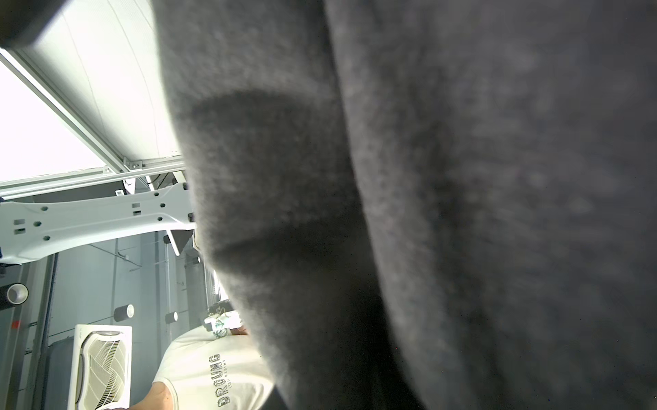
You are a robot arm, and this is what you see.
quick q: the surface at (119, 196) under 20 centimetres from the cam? no
